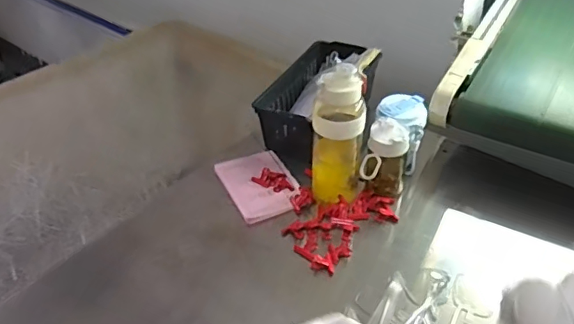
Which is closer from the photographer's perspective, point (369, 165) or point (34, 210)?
point (369, 165)

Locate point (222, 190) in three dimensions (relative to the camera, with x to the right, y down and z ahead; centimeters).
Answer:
(-12.0, 5.2, 94.6)

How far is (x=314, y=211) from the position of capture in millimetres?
944

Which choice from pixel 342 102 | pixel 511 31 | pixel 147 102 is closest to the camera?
pixel 342 102

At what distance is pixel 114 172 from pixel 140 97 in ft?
0.948

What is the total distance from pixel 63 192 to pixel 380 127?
952mm

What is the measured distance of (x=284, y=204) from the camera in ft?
3.086

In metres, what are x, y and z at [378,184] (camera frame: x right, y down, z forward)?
(0.169, 0.041, 0.946)

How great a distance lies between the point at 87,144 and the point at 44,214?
43.9 cm

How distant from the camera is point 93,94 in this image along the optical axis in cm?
172.7

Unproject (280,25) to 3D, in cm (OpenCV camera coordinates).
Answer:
(-2.0, -44.8, 168.4)

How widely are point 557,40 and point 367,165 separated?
1.603ft

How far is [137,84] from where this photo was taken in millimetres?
1803

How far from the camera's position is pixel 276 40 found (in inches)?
68.42

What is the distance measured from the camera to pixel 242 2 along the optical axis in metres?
1.724

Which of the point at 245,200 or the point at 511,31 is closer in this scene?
the point at 245,200

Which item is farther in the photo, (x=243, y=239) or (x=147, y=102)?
(x=147, y=102)

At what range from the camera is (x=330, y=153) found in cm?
92.5

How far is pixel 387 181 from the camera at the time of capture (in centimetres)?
94.7

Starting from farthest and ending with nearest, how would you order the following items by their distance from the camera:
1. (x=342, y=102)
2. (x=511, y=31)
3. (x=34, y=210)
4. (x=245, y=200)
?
(x=34, y=210)
(x=511, y=31)
(x=245, y=200)
(x=342, y=102)

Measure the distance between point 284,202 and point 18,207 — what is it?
0.845 meters

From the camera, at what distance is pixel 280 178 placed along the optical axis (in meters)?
0.987

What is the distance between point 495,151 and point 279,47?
96.2cm
